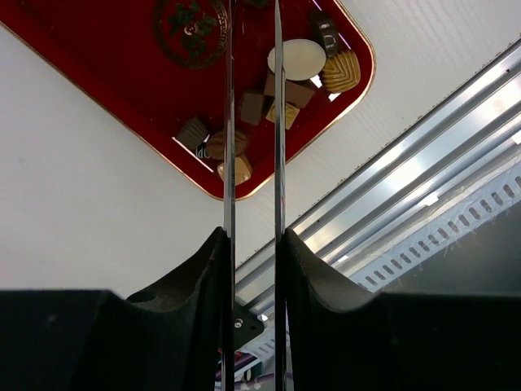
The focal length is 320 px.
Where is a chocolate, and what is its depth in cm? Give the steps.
Location: (192, 133)
Edge pixels: (184, 145), (201, 122)
Span in the image = √((201 − 184)² + (145 − 122)²) = 29 px
Physical span ≈ 2.3 cm
Depth = focal length × physical span ÷ span in the image = 320 × 2.3 ÷ 29 = 25.4 cm
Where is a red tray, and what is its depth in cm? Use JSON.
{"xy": [109, 45], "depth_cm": 23.1}
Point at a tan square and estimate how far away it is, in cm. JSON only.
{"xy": [291, 112], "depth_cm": 23.7}
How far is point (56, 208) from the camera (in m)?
0.305
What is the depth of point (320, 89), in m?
0.234
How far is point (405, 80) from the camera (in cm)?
24.2
